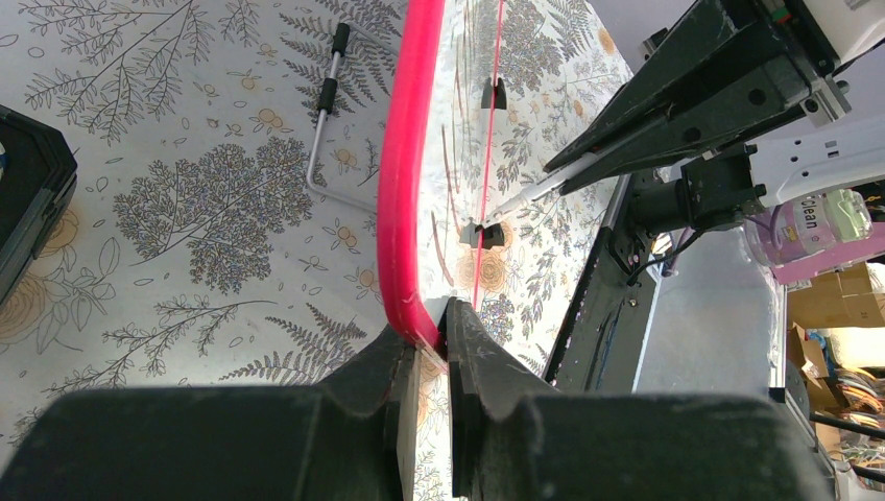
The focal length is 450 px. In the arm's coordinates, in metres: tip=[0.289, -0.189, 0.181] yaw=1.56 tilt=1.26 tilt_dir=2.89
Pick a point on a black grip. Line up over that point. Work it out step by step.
Black grip: pixel (342, 33)
Where the gripper would land: (273, 351)
Offset right in the picture ≈ 0.018 m
Offset up in the picture ≈ 0.247 m
Picture right, in the arm's axes = (cos(yaw), sin(yaw)) = (cos(1.56), sin(1.56)) = (0.011, 1.000)
Picture up, in the arm's axes = (-sin(yaw), cos(yaw)) = (-1.000, 0.011)
Move = offset right × picture right + offset up × picture up = 0.018 × (0.011, 1.000) + 0.247 × (-1.000, 0.011) = (-0.247, 0.021) m
Target = tip + move = (0.289, -0.189) + (-0.247, 0.021) = (0.042, -0.168) m
Distance to move = √((-0.247)² + 0.021²) = 0.248 m
Lined up already (within 0.02 m)? 0.248 ≥ 0.02, so no
